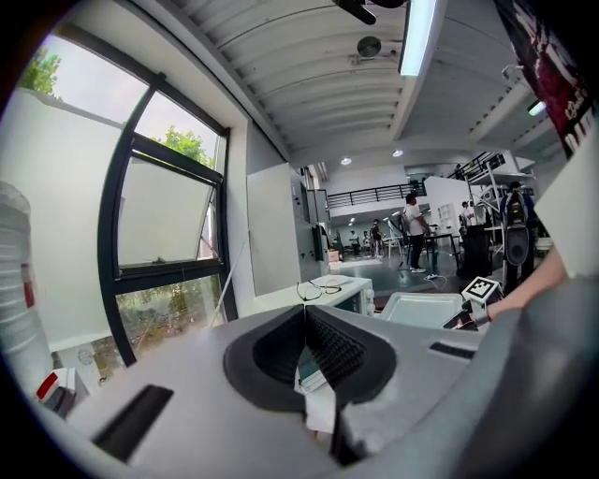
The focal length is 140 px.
Operator: how far is pixel (285, 244) from pixel (200, 200) in real life
No need to be exact.
Robot: 920 mm.
Operator: how far is pixel (372, 166) from pixel (288, 235) in real life
No need to be exact.
Robot: 5403 mm.
Operator: how far is pixel (371, 281) from pixel (237, 317) in real life
No need to be exact.
Robot: 1244 mm.
Operator: What is the depth value of pixel (371, 281)? No need to be exact.
Robot: 536 mm.
Operator: Need depth of pixel (288, 235) from the camera. No need to be exact.
Robot: 1050 mm.
Operator: camera-to-pixel (372, 166) minus camera-to-pixel (232, 235)? No need to be exact.
Robot: 3601 mm.
